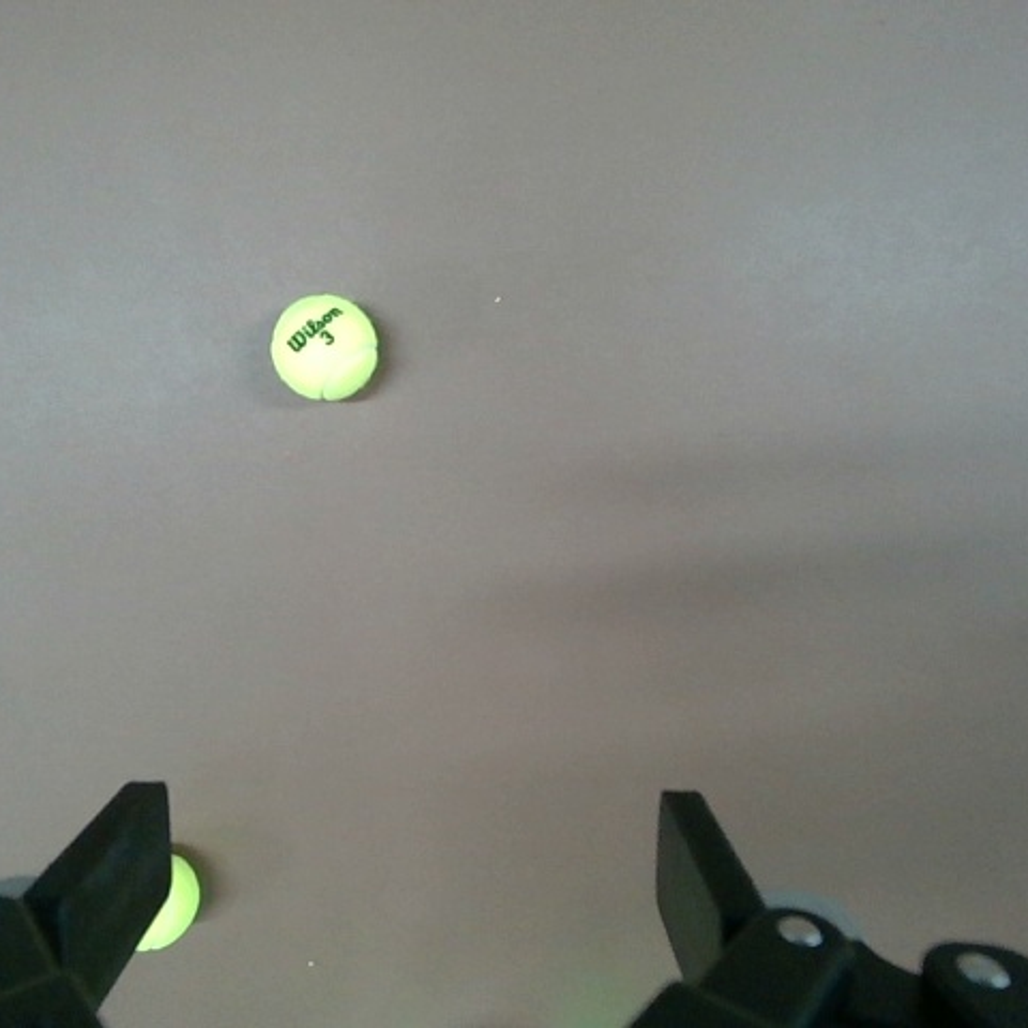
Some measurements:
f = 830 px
(1) The ball at <324, 343> — how wide is it in reality?
(A) 0.094 metres
(B) 0.066 metres
Solution: B
(2) Could you estimate how far the ball at <324, 343> is from the camera?
(A) 1.102 metres
(B) 0.520 metres
(C) 2.335 metres
(D) 4.948 metres
Solution: B
